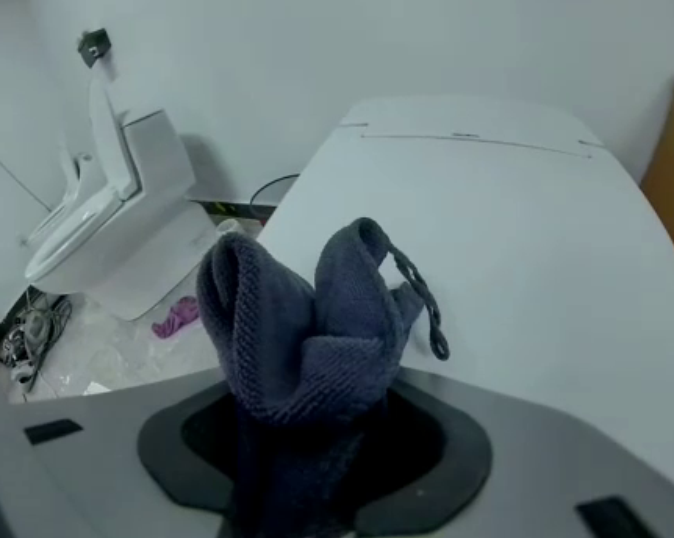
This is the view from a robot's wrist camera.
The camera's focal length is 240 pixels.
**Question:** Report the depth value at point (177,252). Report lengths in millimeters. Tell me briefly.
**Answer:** Point (177,252) sits 832 millimeters from the camera.

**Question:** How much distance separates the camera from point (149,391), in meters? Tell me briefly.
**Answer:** The camera sees point (149,391) at a depth of 0.061 meters.

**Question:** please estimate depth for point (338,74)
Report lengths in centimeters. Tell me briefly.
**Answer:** Point (338,74) sits 47.1 centimeters from the camera.

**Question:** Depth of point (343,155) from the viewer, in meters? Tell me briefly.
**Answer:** The distance from the camera to point (343,155) is 0.260 meters.

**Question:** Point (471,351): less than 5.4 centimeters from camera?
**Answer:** no

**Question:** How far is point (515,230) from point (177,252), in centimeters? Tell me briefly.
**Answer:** Between point (515,230) and point (177,252), the distance is 102.9 centimeters.

